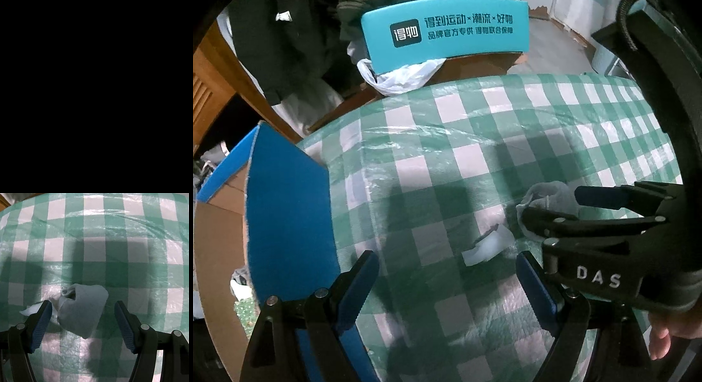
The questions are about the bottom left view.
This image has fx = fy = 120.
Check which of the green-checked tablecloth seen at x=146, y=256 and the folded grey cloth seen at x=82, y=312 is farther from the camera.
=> green-checked tablecloth
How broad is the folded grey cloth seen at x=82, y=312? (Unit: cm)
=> 4.4
